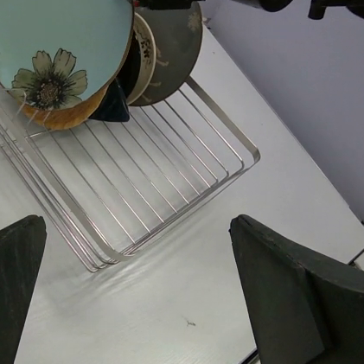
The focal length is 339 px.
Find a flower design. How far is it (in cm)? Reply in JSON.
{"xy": [49, 80], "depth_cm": 39.4}
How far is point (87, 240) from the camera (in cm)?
41.6
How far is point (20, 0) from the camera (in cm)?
38.2
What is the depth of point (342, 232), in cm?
68.2
